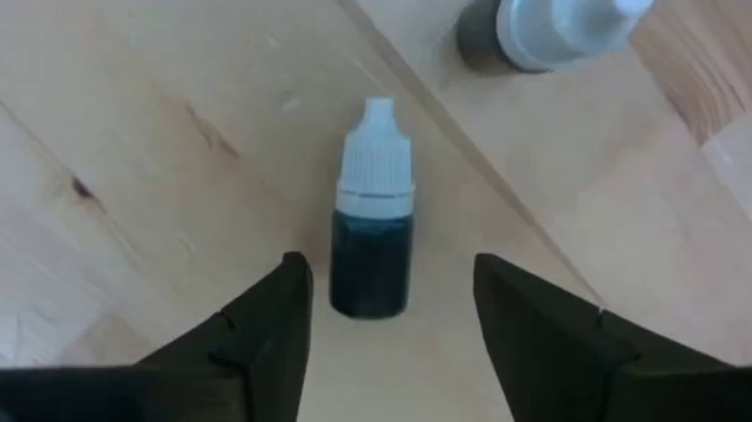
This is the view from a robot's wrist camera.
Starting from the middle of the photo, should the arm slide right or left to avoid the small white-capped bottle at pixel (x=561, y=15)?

left

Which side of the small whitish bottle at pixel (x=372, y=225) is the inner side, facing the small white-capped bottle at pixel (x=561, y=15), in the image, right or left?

right

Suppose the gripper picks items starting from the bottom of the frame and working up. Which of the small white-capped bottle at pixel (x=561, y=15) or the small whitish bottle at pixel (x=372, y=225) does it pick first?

the small whitish bottle

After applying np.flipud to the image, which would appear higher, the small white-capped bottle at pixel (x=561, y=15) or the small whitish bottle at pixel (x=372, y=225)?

the small whitish bottle

